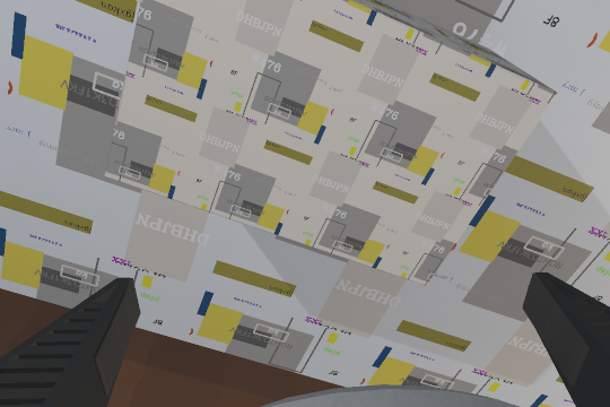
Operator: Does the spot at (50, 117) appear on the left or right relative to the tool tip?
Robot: left
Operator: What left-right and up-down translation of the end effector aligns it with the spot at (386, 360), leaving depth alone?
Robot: right: 0.070 m, down: 0.253 m
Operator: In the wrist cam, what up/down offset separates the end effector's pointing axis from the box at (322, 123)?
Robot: up: 0.002 m
